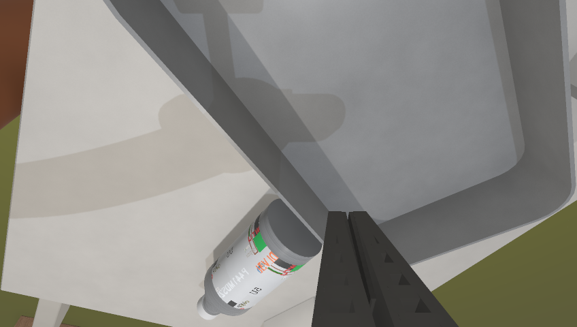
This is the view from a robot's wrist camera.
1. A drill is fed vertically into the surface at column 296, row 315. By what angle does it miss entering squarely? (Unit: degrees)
roughly 90 degrees
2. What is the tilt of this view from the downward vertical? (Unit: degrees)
roughly 38 degrees
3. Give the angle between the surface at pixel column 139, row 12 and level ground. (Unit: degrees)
roughly 90 degrees
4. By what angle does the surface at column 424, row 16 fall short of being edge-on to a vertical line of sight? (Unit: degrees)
roughly 90 degrees
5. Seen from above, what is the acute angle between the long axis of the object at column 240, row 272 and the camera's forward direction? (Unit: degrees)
roughly 39 degrees
